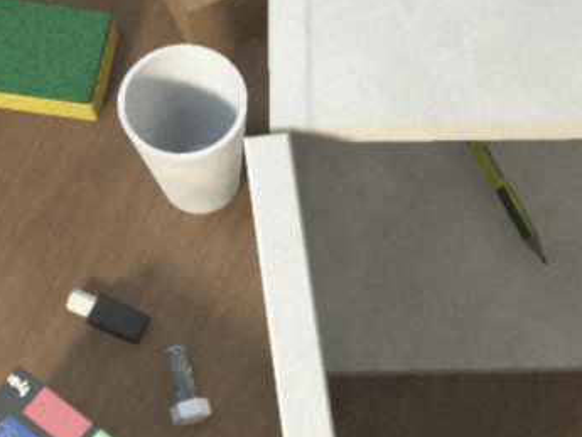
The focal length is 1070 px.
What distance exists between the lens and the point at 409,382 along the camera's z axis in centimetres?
61.9

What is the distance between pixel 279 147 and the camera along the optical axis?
327 mm

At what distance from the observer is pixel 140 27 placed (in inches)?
28.06

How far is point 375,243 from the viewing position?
0.64 meters

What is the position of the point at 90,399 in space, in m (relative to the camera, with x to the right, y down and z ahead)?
(-0.115, 0.104, 0.619)

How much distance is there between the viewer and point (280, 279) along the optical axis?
1.021 feet

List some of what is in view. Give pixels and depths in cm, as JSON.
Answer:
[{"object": "bolt", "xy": [184, 390], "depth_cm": 60.6}, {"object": "cup", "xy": [188, 120], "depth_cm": 65.2}, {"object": "pencil", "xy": [506, 196], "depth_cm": 64.0}]

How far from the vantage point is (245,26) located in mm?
692

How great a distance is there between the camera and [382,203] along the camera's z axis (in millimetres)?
650

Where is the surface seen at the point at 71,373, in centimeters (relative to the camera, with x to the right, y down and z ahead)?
(-12.7, 9.0, 62.5)

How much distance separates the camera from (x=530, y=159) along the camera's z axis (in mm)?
659

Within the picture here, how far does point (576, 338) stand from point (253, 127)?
237mm
